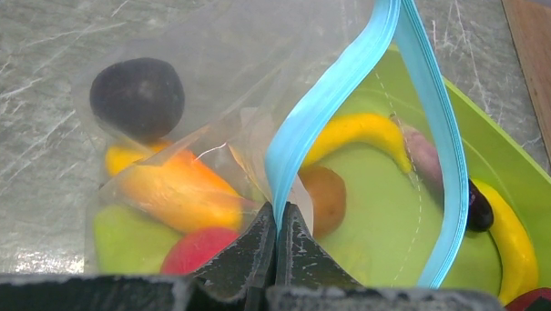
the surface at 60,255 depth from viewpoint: 0.323 m
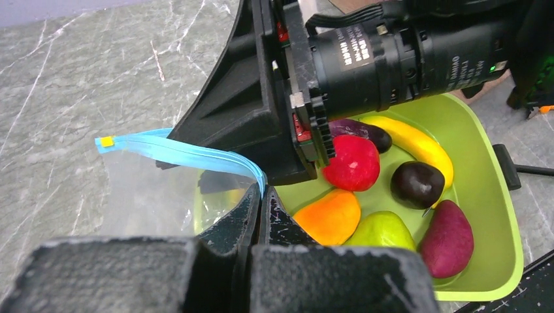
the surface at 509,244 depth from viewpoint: 0.304 m
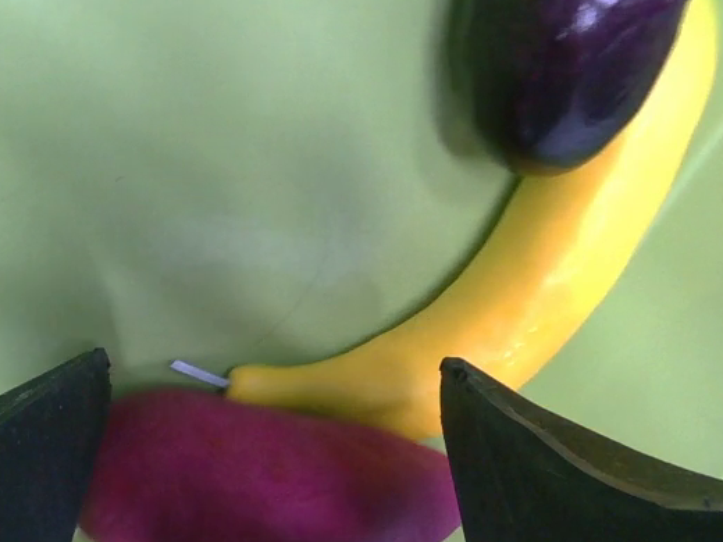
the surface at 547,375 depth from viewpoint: 0.204 m
